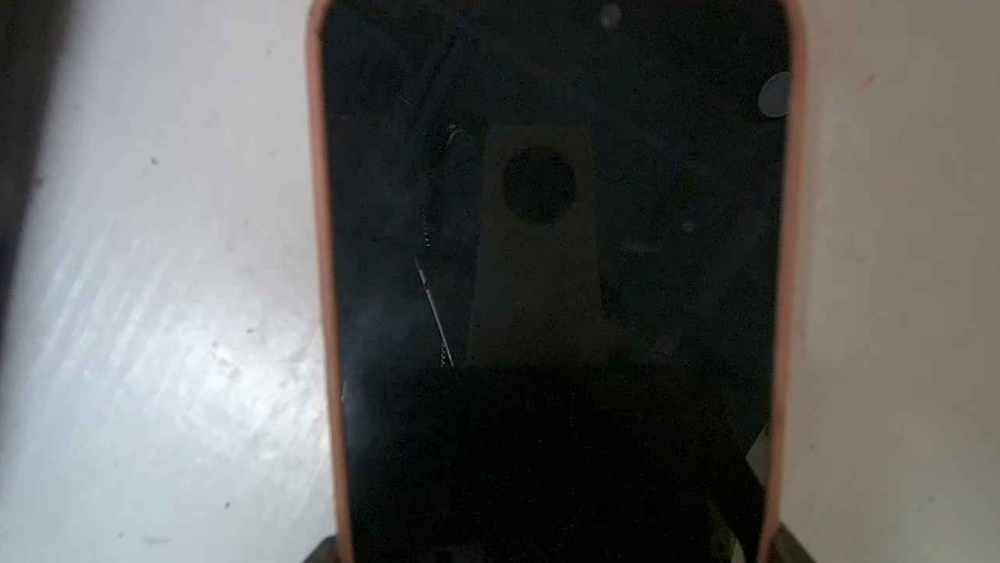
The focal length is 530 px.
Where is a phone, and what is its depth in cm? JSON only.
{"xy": [555, 94], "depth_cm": 8.4}
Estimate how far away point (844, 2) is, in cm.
9.0
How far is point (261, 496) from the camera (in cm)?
9.5
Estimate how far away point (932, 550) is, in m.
0.105
